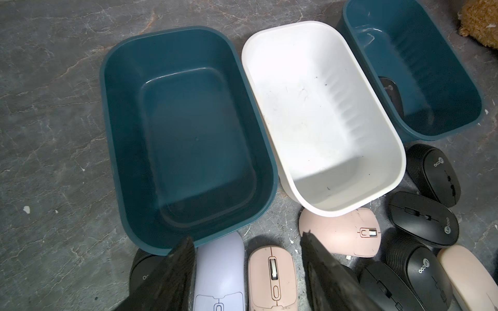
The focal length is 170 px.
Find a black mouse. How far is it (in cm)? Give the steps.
Pixel: (419, 215)
Edges: (414, 236), (435, 200)
Size in the image = √((435 - 414)² + (236 - 200)²) = 42 px
Real size ≈ 5.8 cm
Depth = focal length · real size / size in the image = 170 · 5.8 / 42 = 23.5 cm
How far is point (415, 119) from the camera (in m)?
0.307
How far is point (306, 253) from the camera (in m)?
0.090
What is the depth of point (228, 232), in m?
0.174
